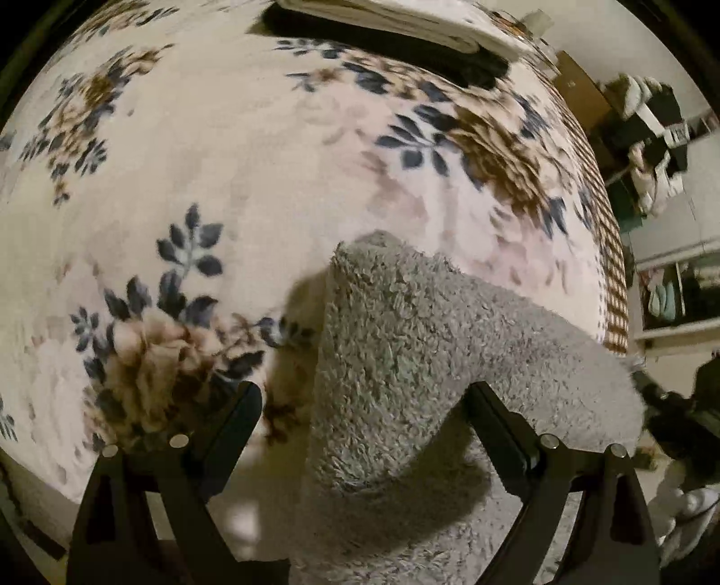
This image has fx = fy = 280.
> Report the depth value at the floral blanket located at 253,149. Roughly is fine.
17 centimetres
